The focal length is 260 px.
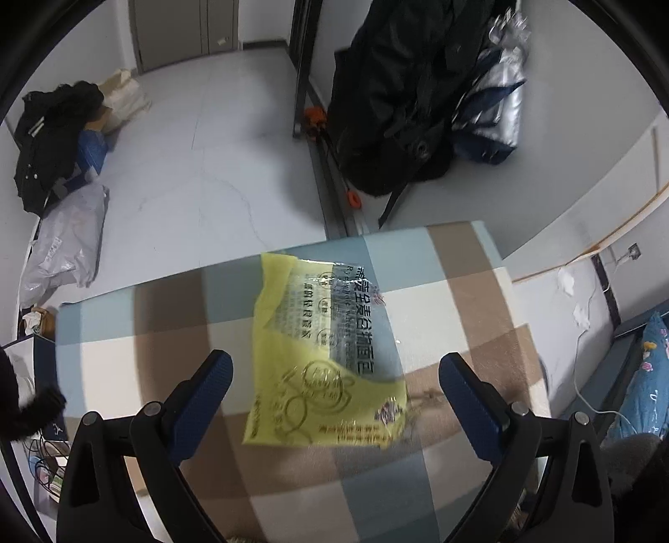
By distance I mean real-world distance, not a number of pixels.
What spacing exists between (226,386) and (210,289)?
9.2 cm

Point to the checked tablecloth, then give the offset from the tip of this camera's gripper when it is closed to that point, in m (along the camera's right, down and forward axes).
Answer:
(460,309), offset (0.107, -0.015, 0.067)

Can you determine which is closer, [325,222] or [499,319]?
[499,319]

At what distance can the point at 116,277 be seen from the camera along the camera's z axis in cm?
54.5

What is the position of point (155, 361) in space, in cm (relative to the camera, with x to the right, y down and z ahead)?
(-12.4, 5.3, 14.3)

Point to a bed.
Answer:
(644, 376)

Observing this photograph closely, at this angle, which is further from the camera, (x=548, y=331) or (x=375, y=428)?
(x=548, y=331)

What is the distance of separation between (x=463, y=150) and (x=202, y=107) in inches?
47.11

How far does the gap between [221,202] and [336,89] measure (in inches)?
19.23

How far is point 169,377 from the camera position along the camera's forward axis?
0.142 metres

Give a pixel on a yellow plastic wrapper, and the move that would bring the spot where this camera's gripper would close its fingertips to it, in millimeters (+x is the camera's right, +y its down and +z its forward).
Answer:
(324, 355), offset (-5, 8, 23)

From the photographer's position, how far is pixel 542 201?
22.3 cm

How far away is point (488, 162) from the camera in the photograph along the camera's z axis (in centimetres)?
25.5

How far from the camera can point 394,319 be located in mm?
185

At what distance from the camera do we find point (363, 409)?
0.146 meters

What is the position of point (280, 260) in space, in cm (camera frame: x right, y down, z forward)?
(-3.5, -1.7, 17.1)

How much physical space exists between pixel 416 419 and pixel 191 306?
0.180m

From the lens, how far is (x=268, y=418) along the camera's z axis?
5.42 inches

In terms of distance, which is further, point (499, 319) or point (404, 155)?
point (404, 155)

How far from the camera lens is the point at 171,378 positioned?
0.142 m
